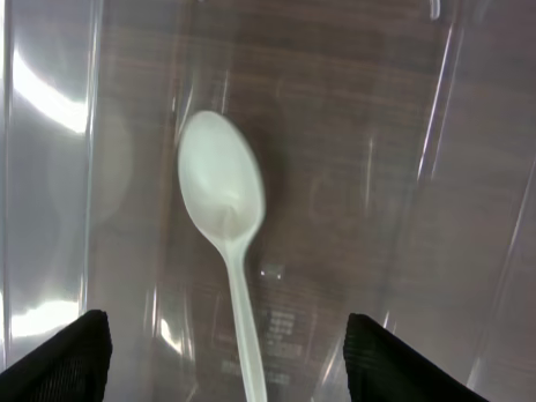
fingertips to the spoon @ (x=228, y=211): 8 centimeters
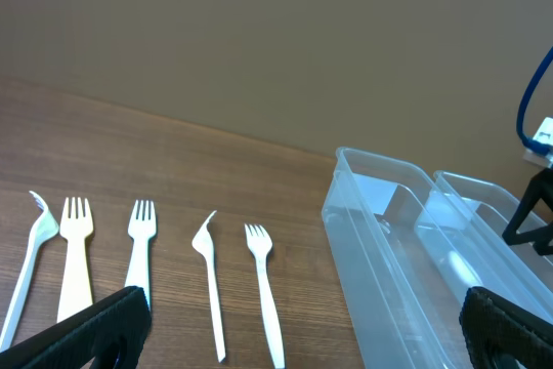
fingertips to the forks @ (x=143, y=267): 26 centimeters
